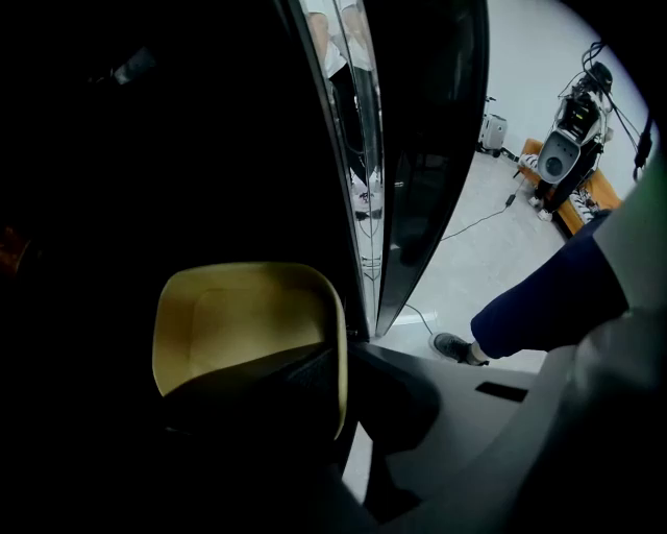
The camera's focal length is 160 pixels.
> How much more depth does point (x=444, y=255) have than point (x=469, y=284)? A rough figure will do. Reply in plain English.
12 cm.
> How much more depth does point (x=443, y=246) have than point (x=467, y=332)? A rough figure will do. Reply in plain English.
26 cm.
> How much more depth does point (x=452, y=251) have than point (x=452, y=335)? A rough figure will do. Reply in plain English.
23 cm.
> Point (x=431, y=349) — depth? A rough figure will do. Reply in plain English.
Somewhere near 62 cm.
